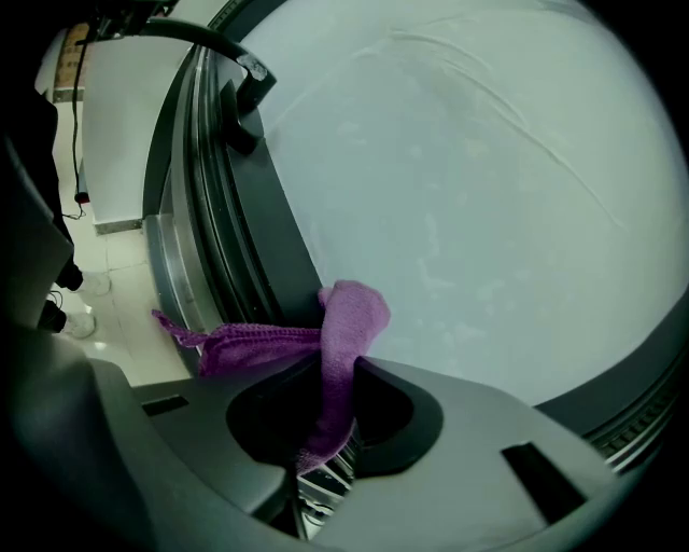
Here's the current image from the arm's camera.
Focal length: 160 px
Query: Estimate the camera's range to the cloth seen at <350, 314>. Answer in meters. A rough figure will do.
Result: The camera is 0.10 m from the cloth seen at <350, 314>.
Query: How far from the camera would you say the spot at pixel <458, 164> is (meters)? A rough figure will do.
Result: Approximately 0.08 m.
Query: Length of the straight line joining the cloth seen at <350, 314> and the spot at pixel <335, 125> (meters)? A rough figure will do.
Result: 0.14 m
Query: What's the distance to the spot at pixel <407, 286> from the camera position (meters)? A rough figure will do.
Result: Depth: 0.11 m.
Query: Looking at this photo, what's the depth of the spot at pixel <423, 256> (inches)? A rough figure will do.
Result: That's 4 in.
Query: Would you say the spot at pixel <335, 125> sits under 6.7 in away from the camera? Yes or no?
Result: Yes
